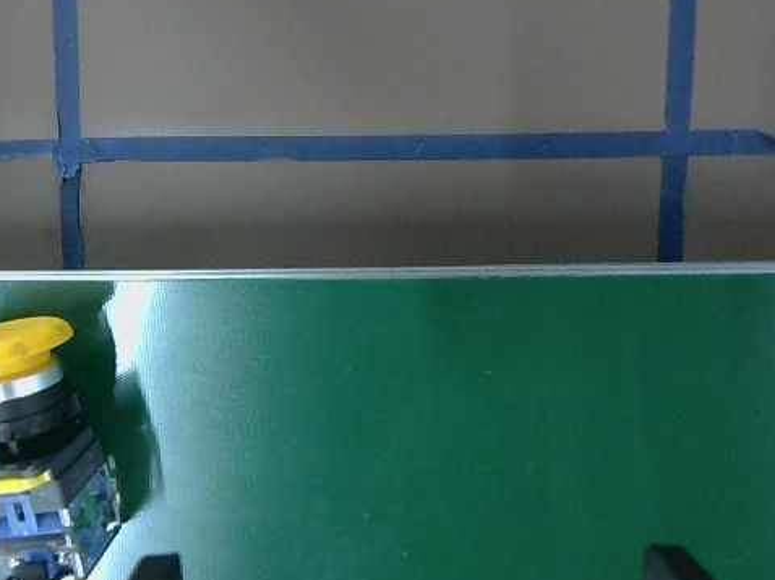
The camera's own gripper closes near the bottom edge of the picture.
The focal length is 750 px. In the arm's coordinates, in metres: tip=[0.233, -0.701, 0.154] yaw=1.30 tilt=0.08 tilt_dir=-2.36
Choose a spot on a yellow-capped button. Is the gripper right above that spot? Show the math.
Yellow-capped button: at (4, 350)
Where the gripper would land: (406, 449)
Error right in the image ≈ -0.118 m
Error up in the image ≈ 0.039 m
Image right, in the arm's axes = (cos(yaw), sin(yaw)) = (cos(1.30), sin(1.30)) = (0.267, 0.964)
Image up, in the arm's axes = (-sin(yaw), cos(yaw)) = (-0.964, 0.267)
Move = error right · image right + error up · image up = -0.118 · (0.267, 0.964) + 0.039 · (-0.964, 0.267) = (-0.069, -0.103) m
Target = tip + move = (0.233, -0.701) + (-0.069, -0.103) = (0.164, -0.804) m
Distance to move = √((-0.069)² + (-0.103)²) = 0.124 m
Lined up (within 0.02 m)? 0.124 ≥ 0.02, so no
